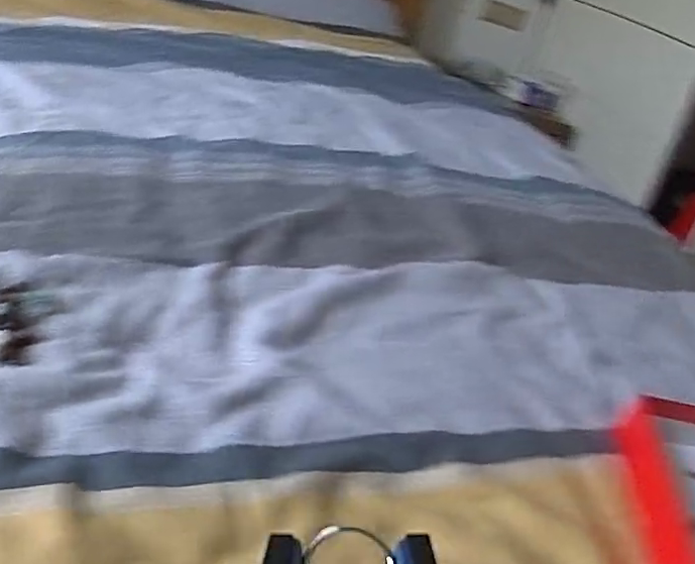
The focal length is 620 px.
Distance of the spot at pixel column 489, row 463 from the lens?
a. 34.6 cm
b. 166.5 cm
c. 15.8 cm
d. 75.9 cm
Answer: a
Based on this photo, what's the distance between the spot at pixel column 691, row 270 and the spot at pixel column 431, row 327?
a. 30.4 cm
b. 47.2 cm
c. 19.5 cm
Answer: b
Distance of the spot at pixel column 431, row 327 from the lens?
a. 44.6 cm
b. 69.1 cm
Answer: a
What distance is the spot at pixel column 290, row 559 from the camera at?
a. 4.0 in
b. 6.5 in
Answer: a
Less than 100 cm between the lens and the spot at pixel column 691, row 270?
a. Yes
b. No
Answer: a
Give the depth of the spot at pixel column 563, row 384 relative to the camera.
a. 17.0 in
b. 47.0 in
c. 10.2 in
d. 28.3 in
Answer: a
